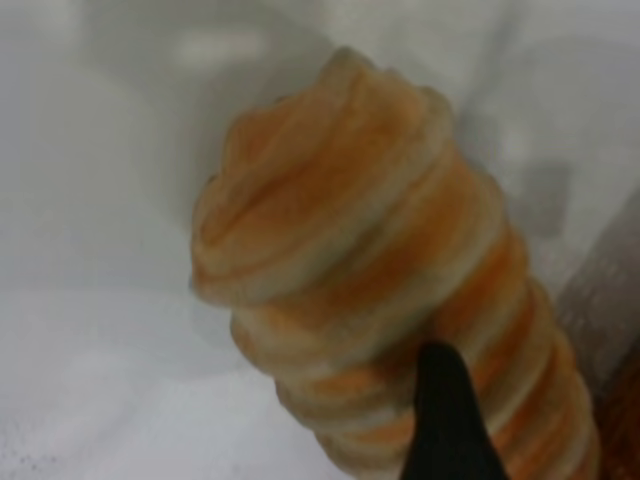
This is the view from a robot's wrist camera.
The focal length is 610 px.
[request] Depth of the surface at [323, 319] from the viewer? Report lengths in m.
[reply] 0.10 m
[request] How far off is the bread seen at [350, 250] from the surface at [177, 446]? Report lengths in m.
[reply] 0.06 m
